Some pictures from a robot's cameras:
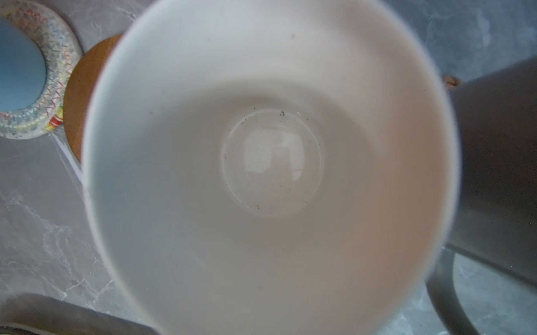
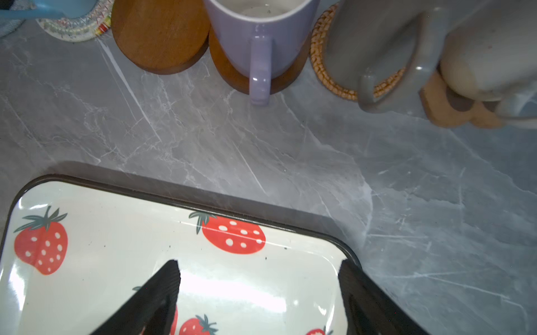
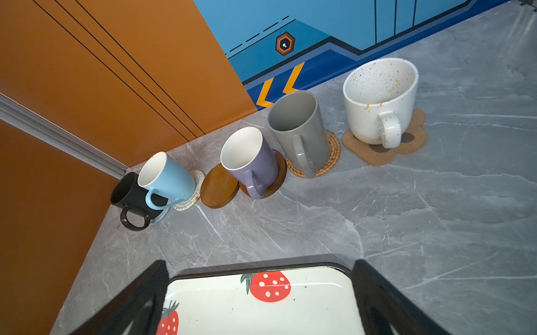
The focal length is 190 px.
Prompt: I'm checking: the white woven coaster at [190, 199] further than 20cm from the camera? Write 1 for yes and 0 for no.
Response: 1

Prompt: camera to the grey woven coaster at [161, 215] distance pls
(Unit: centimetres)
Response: 48.2cm

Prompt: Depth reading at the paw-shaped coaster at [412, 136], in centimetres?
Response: 29.6cm

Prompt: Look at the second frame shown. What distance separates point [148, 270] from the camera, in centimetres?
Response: 19.6cm

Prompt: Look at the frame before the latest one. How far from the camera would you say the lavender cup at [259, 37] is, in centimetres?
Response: 12.0cm

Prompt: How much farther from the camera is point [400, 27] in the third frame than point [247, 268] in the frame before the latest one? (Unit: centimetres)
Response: 21.5cm

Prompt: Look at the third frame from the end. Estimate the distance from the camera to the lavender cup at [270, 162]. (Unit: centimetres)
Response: 12.9cm

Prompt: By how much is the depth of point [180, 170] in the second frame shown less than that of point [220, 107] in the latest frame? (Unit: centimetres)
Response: 35.6cm

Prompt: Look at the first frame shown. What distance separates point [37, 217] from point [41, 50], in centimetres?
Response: 13.2cm

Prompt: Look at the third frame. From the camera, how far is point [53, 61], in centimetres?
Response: 45.4cm

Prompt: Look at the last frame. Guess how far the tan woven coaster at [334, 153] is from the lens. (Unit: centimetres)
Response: 34.6cm

